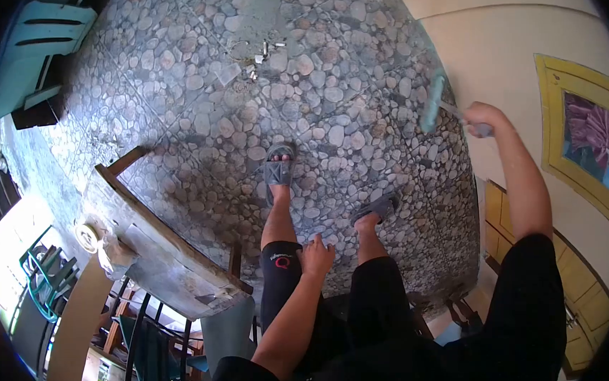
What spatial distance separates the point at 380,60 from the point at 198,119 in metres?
0.81

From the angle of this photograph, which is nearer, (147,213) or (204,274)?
(147,213)

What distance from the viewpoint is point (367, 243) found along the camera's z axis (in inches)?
36.99

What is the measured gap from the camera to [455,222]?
1.41 metres

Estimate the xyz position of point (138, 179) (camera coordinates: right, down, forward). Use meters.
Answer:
(-0.837, -0.046, 0.873)

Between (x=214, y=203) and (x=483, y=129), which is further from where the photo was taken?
(x=214, y=203)

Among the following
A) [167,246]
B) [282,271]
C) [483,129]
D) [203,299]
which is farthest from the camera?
[203,299]

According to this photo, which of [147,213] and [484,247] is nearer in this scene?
[147,213]

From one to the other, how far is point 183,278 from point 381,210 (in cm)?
100.2

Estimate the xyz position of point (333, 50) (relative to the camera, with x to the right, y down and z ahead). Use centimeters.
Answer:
(11.7, -55.8, 74.4)

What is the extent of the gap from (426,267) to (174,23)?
2342mm

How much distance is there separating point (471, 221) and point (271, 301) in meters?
1.83

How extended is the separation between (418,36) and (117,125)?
4.897 ft

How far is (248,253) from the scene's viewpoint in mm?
1169

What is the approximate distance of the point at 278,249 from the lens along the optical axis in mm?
571

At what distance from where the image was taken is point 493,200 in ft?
4.08

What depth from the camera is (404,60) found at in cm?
79.6

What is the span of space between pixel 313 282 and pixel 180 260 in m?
0.56

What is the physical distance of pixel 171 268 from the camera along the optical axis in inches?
29.09

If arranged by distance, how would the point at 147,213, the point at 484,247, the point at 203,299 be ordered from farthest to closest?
the point at 484,247
the point at 203,299
the point at 147,213

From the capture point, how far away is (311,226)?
1.15 m

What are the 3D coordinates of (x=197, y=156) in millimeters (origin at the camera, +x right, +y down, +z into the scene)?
(-472, -146, 872)

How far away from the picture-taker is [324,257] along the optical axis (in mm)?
534
